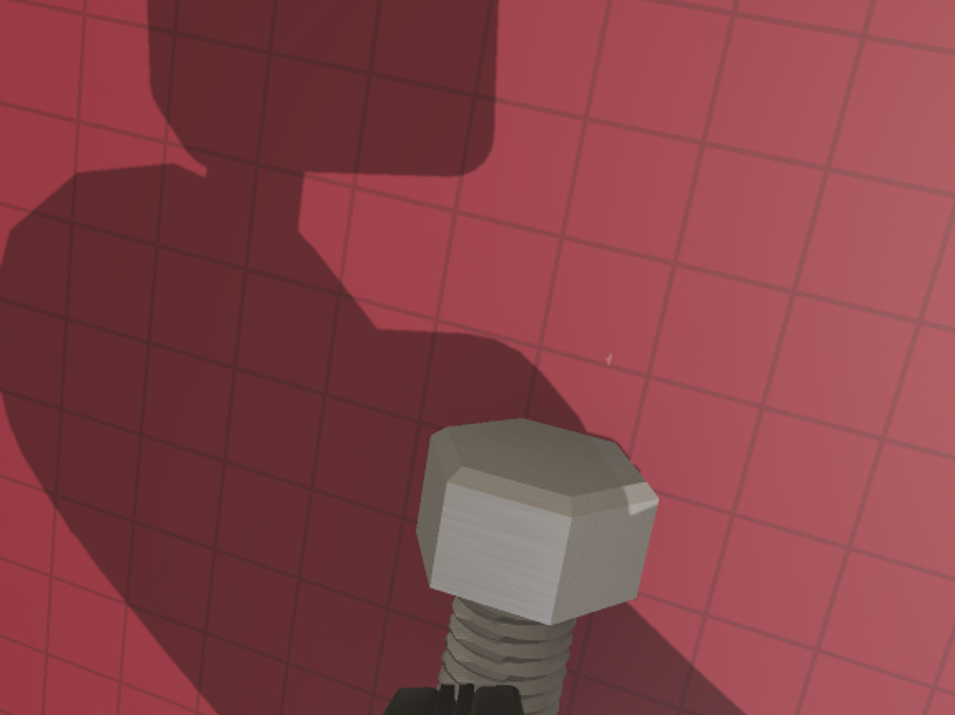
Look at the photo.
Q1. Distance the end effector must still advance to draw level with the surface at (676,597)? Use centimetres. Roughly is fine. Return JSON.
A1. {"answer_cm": 2}

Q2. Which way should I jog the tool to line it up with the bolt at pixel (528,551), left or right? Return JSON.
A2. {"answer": "right"}

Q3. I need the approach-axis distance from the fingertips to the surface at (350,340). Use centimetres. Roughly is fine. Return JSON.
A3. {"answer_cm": 3}

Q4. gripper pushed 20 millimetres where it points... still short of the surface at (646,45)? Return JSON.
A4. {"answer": false}

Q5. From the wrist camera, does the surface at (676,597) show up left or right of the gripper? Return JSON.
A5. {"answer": "right"}

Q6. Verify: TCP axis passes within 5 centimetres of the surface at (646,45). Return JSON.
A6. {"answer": false}

